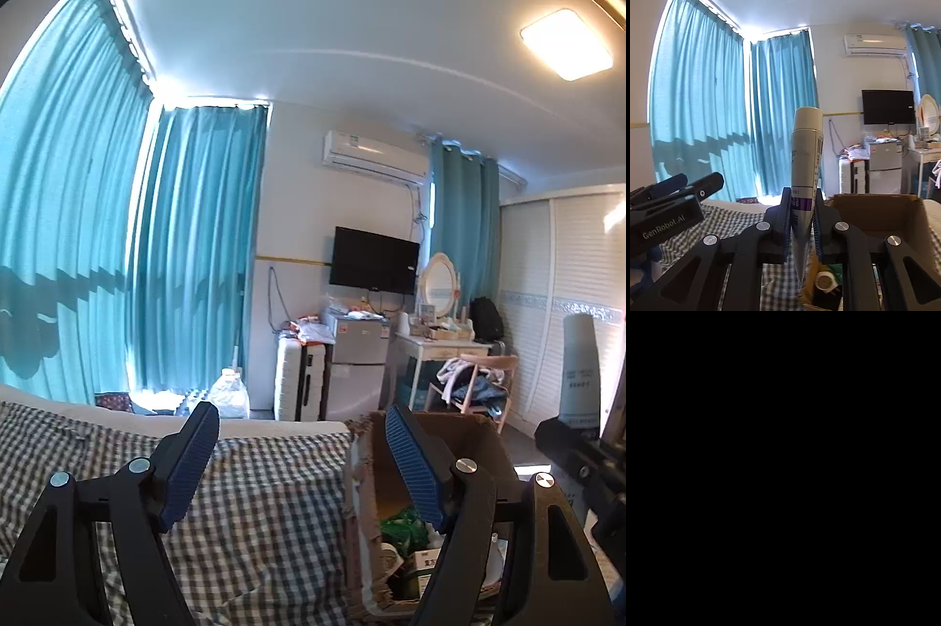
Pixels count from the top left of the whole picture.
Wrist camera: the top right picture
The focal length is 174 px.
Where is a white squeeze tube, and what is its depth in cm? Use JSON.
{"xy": [806, 153], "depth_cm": 9.4}
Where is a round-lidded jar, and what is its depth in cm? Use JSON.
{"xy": [825, 282], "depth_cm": 24.3}
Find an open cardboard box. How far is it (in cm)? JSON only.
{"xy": [908, 212], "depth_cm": 34.3}
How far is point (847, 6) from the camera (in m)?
1.51
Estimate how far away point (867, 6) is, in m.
1.45
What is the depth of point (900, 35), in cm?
177.9
